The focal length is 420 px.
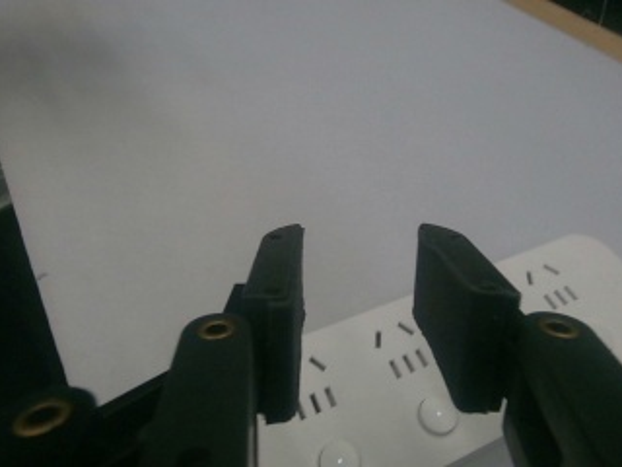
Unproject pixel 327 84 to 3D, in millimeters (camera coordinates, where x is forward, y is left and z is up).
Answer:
(352, -14, 124)

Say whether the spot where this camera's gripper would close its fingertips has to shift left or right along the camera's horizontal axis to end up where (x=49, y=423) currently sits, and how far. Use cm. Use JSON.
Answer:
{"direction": "left", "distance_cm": 4.6}

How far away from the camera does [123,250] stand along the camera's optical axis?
0.239 meters

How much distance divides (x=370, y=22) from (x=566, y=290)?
0.335 metres

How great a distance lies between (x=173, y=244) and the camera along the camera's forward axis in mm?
243

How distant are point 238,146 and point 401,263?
0.461 feet

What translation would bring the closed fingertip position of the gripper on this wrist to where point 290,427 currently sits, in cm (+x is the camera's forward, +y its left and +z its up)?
(4.5, 1.7, -6.6)

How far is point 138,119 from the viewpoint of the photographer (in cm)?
31.0

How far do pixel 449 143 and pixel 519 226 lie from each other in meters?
0.083

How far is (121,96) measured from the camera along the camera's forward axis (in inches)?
12.85

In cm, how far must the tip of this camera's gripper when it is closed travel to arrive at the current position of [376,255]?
13.6

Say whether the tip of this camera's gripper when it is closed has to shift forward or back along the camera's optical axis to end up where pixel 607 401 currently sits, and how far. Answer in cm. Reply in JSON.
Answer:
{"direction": "back", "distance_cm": 6.3}

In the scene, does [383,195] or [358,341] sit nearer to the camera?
[358,341]

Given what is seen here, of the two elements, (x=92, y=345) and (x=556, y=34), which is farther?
(x=556, y=34)

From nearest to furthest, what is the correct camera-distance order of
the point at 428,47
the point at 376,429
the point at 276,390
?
the point at 276,390 < the point at 376,429 < the point at 428,47

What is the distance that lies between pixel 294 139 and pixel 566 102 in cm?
23.8

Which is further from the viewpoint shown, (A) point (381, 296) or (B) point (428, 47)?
(B) point (428, 47)

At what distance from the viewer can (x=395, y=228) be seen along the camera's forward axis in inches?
10.18

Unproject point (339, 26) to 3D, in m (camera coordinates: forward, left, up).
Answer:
(0.417, -0.028, 0.205)

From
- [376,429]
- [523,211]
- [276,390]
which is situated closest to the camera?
[276,390]

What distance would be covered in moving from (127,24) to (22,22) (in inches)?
3.65

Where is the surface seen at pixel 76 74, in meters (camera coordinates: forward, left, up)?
(0.341, 0.189, 0.128)

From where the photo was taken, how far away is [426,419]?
0.160 meters

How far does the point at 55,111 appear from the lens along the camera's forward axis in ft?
1.019

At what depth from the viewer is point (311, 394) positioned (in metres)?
0.165

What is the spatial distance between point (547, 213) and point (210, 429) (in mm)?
278

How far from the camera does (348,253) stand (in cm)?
24.5
